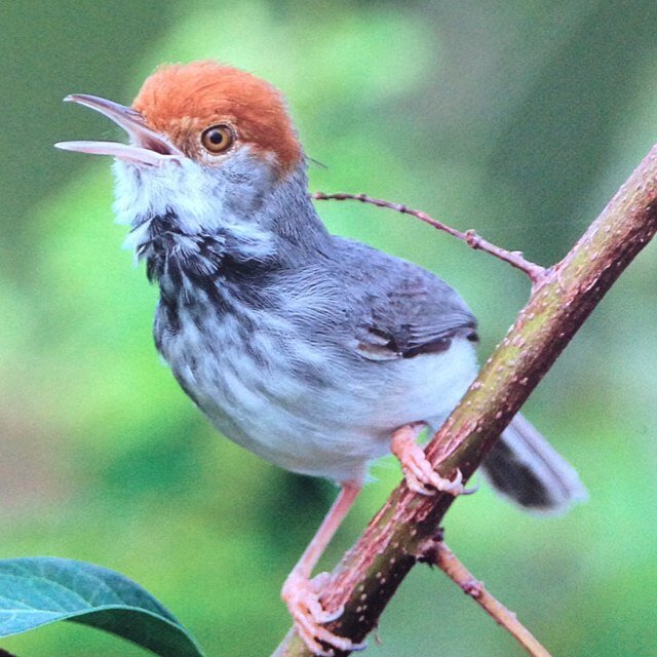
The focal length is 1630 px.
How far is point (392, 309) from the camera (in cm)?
21.3
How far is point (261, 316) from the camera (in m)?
0.204
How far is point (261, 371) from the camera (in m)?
0.204
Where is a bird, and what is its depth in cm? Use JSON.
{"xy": [294, 310], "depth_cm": 20.5}
